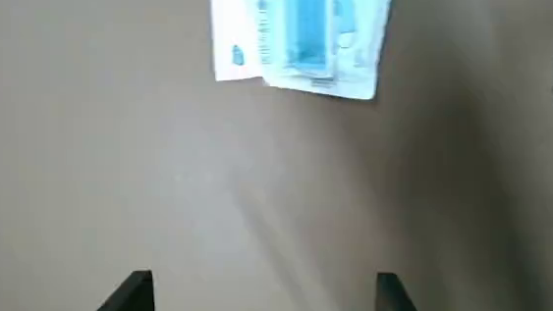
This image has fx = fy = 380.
what move, relative to the hand itself, reaches the blue-and-white packet at <303, 2>
0.8 in right, 7.6 in up, 12.9 in forward
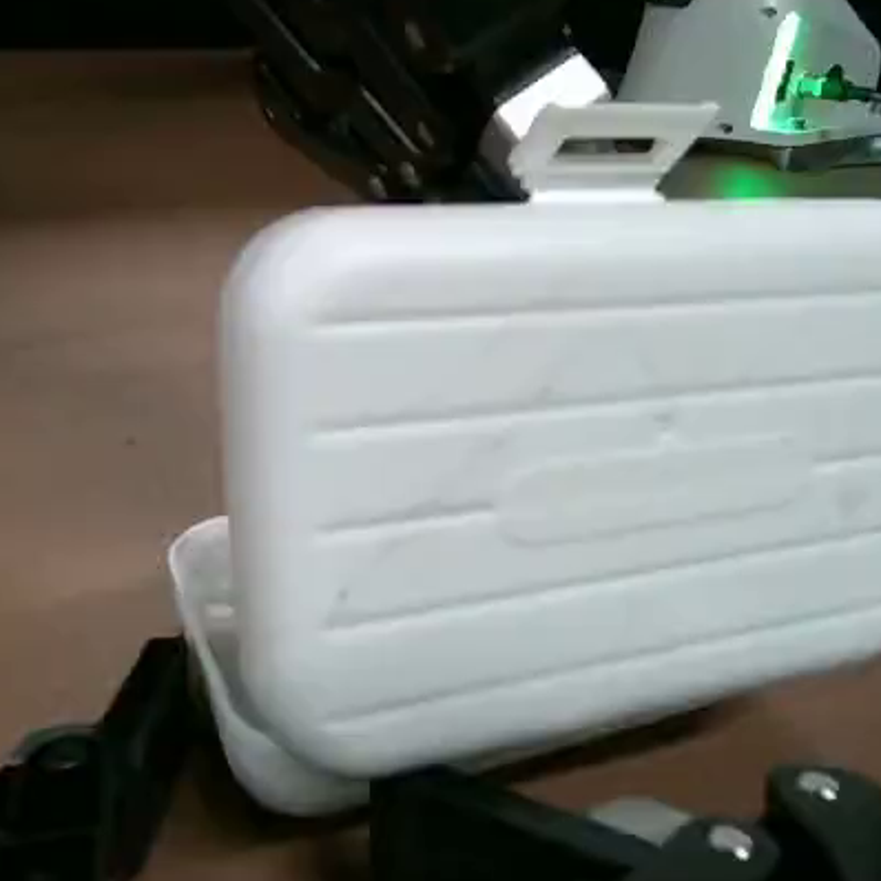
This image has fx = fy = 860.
what move, relative to the hand itself, reaches the white box at <578, 479>
1.5 in right, 1.9 in up, 1.8 in back
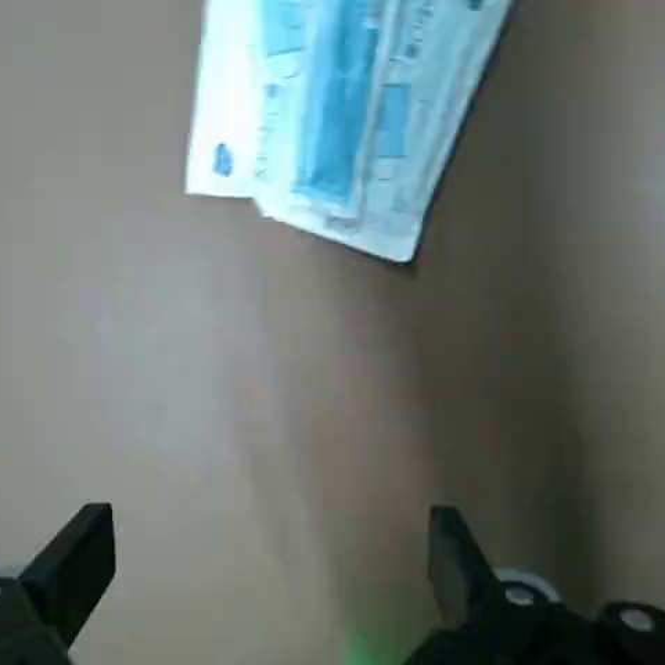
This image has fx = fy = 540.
what move, relative to the hand itself, reaches the packet at <335, 123>
1.2 in right, 7.4 in up, 11.9 in forward
